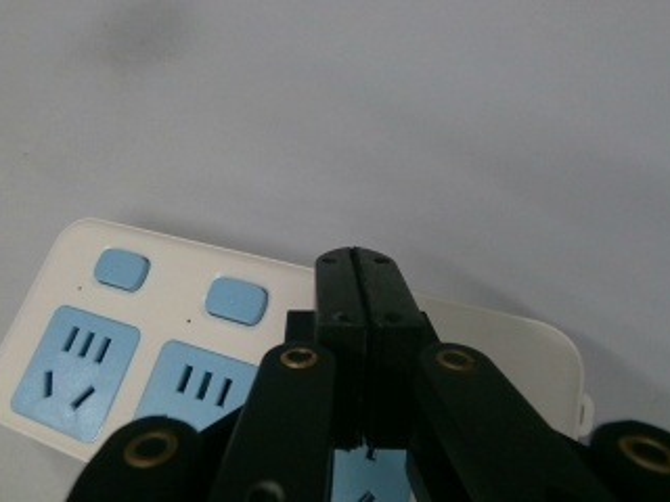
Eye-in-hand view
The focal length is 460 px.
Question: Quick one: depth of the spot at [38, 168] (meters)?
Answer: 0.203 meters

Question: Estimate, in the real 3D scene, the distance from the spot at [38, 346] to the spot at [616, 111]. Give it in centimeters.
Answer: 20.8 centimeters

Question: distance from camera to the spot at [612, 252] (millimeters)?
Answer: 146 millimeters

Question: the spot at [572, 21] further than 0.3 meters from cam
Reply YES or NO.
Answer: NO

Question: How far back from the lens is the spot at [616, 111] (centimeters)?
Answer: 16.5 centimeters

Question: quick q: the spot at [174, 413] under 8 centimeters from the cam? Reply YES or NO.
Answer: NO

